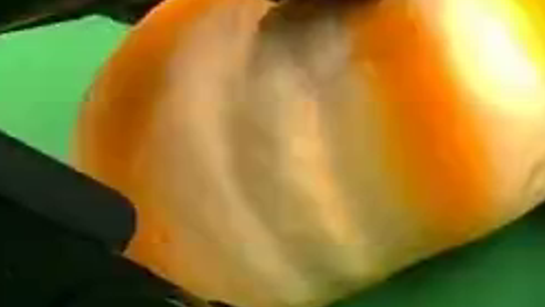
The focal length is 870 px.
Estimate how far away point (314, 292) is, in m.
0.144
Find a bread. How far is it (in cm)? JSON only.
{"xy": [354, 140], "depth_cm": 13.3}
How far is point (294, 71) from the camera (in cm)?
13.4
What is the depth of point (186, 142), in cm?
13.8
